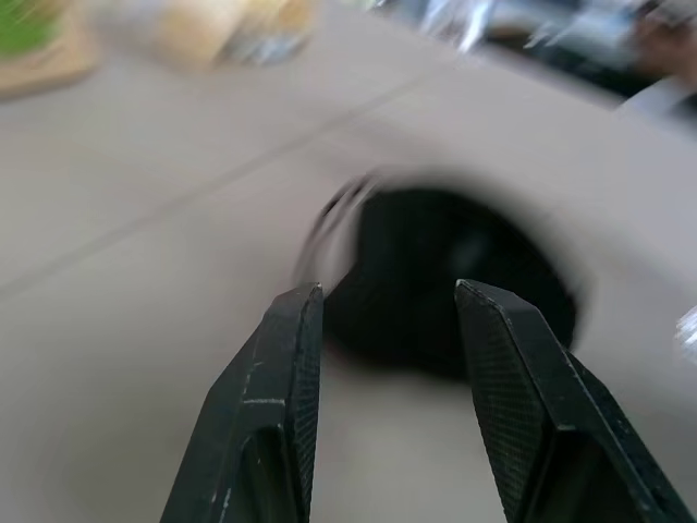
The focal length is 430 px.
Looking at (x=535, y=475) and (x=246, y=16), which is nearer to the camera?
(x=535, y=475)

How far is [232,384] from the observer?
0.066 metres

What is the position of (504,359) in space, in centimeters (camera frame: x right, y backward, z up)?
(2.6, -7.2, -1.6)

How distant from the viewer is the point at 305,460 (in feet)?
0.220

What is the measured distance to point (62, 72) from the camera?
27.9cm

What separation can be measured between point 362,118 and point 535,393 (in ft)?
1.249

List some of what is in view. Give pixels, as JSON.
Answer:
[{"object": "pouch", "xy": [457, 272]}]

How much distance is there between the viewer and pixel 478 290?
91mm

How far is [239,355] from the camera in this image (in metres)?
0.070

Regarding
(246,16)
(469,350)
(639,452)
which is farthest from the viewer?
(246,16)

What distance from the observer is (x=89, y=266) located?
206 millimetres

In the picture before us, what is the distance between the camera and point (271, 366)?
0.066 metres

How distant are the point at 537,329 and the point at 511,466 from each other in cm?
2.3

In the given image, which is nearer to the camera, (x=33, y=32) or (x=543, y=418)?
(x=543, y=418)

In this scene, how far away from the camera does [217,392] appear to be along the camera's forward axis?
65 mm

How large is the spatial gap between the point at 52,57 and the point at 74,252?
15.0 cm

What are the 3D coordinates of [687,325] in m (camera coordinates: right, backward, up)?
(0.204, -0.254, -0.037)

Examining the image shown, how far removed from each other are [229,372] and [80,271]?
6.81 inches
